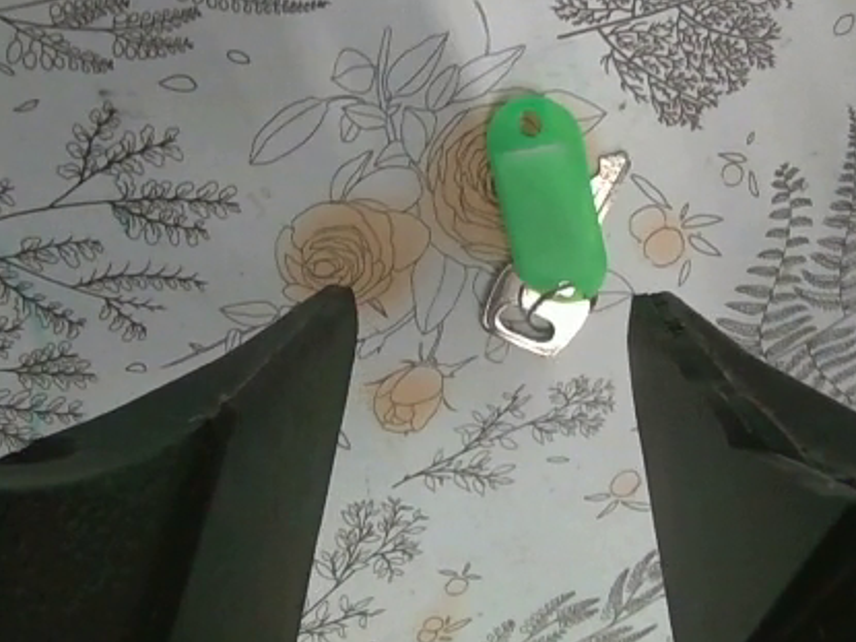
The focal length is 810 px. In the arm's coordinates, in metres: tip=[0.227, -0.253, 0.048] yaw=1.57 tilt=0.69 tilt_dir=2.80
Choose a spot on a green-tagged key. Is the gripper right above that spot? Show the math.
Green-tagged key: at (533, 137)
Where the gripper would land: (445, 250)
Gap right in the picture ≈ 0.018 m
Gap up in the picture ≈ 0.027 m
Picture right, in the arm's axes = (cos(yaw), sin(yaw)) = (cos(1.57), sin(1.57)) = (0.001, 1.000)
Picture up, in the arm's axes = (-sin(yaw), cos(yaw)) = (-1.000, 0.001)
Move = gap right * picture right + gap up * picture up = 0.018 * (0.001, 1.000) + 0.027 * (-1.000, 0.001) = (-0.027, 0.018) m
New position = tip + move = (0.227, -0.253) + (-0.027, 0.018) = (0.200, -0.235) m
Distance to move = sqrt((-0.027)^2 + 0.018^2) = 0.032 m
Lined up (within 0.02 m)? 0.032 >= 0.02, so no
